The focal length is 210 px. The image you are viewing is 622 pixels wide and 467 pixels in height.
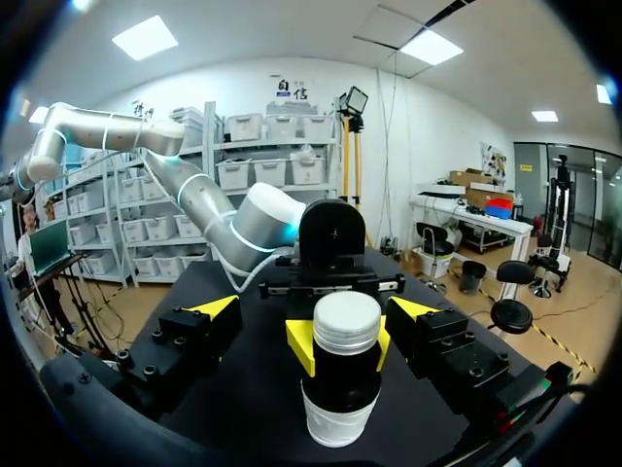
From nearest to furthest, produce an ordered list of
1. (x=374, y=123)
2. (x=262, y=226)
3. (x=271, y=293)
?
(x=271, y=293), (x=262, y=226), (x=374, y=123)

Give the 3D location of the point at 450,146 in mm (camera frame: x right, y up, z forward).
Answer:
(2084, 1287, 2478)

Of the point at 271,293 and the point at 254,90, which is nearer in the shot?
the point at 271,293

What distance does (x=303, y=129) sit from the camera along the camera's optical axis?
1.66 meters

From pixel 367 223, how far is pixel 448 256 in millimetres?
1057

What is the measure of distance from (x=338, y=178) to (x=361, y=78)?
1.52 meters

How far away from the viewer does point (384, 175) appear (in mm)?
2363

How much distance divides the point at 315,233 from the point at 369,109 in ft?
8.30

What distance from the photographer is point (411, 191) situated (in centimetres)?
249.2

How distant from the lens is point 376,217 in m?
2.47

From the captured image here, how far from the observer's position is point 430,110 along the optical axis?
2288 mm

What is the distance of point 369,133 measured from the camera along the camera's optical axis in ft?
7.26

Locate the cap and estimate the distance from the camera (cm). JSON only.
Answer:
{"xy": [348, 321], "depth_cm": 10.0}

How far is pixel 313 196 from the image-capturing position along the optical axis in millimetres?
2205

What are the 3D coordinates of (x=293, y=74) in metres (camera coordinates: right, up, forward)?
(-0.263, 1.810, 1.882)

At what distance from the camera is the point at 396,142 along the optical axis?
7.542ft

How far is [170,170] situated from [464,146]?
12.317 ft

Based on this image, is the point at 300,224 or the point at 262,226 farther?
the point at 262,226
